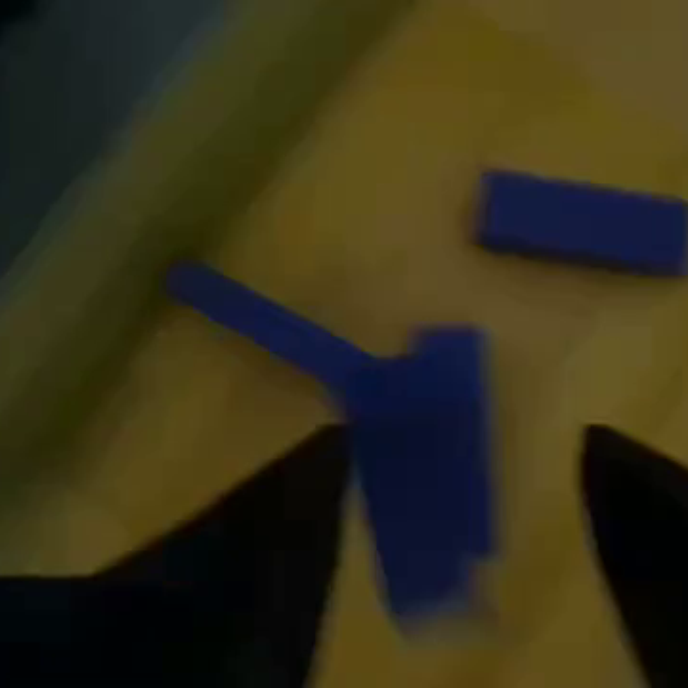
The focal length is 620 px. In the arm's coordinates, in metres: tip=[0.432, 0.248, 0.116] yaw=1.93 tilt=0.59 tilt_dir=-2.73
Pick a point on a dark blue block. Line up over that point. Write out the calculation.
Dark blue block: at (423, 459)
Going straight down, the gripper lands at: (456, 476)
Offset right in the image ≈ -0.011 m
Offset up in the image ≈ 0.005 m
Image right, in the arm's axes = (cos(yaw), sin(yaw)) = (cos(1.93), sin(1.93)) = (-0.352, 0.936)
Image up, in the arm's axes = (-sin(yaw), cos(yaw)) = (-0.936, -0.352)
Move = offset right × image right + offset up × image up = -0.011 × (-0.352, 0.936) + 0.005 × (-0.936, -0.352) = (-0.001, -0.012) m
New position = tip + move = (0.432, 0.248) + (-0.001, -0.012) = (0.431, 0.236) m
Length of the move = √((-0.001)² + (-0.012)²) = 0.012 m
Lined up before moving (within 0.02 m)? 0.012 < 0.02, so yes
